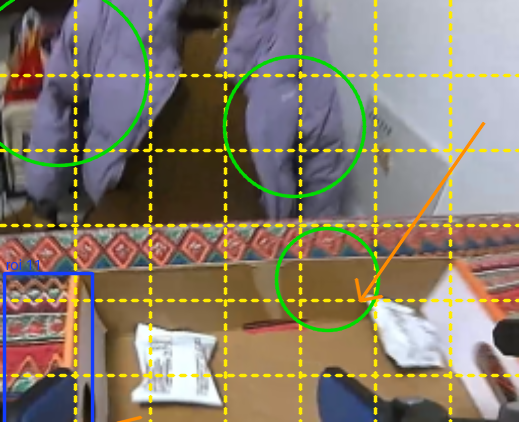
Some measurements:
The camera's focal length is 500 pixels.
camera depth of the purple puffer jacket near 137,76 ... 97 cm
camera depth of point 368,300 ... 42 cm
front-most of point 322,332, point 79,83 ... Point 322,332
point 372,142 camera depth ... 147 cm
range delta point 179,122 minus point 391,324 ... 67 cm
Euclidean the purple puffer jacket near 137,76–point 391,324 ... 76 cm
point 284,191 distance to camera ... 112 cm
